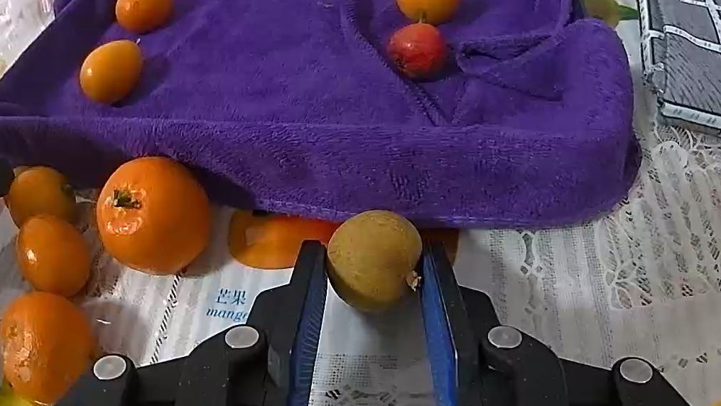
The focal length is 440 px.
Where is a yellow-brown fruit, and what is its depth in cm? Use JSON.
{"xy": [373, 259], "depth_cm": 10.6}
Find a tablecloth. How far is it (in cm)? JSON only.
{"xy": [684, 263], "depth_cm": 11.3}
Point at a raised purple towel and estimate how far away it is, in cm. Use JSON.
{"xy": [293, 85], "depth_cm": 19.6}
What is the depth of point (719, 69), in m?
0.135
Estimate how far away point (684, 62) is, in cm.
13.9
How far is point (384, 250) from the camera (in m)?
0.107
